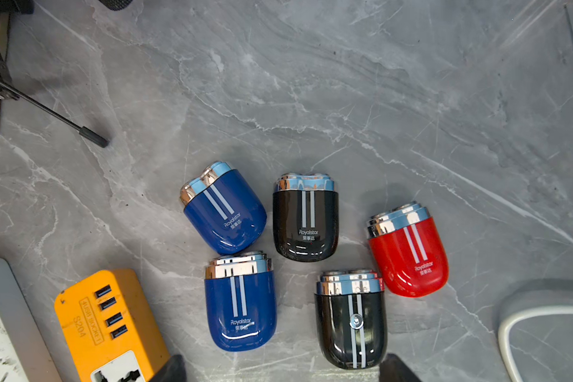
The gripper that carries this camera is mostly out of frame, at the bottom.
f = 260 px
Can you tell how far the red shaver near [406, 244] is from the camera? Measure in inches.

8.2 inches.

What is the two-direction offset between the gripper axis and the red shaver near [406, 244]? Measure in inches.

3.8 inches right; 0.8 inches down.

